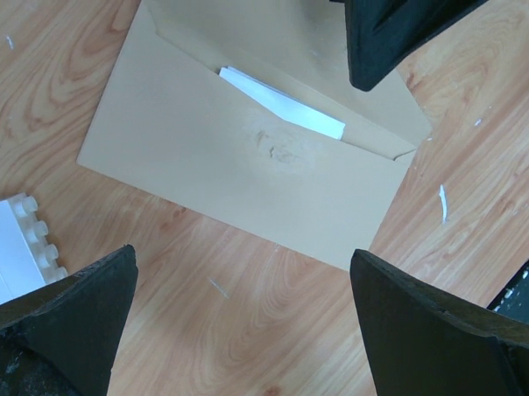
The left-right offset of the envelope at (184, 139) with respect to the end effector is 40 mm to the left.
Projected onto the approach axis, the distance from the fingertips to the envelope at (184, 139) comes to 114 mm.
